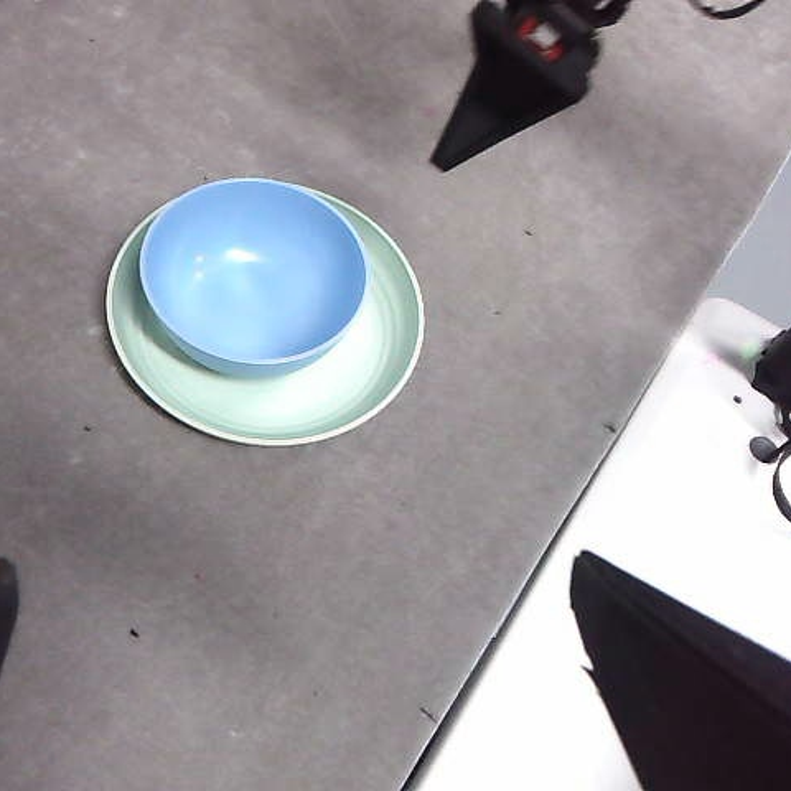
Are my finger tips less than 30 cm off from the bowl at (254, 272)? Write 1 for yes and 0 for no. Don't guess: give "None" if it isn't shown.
0
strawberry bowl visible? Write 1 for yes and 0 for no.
0
